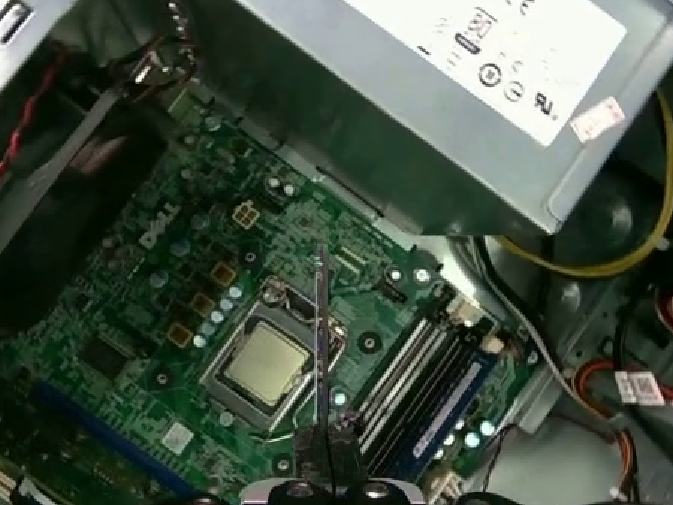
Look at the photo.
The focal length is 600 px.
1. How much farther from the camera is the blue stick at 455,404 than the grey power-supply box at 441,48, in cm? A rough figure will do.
13 cm
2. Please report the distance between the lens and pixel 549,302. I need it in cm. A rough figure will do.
34 cm
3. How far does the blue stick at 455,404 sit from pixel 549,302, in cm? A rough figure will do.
8 cm
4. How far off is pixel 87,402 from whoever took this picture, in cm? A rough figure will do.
29 cm
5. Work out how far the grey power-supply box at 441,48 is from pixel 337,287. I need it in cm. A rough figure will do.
16 cm
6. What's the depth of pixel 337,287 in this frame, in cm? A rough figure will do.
31 cm
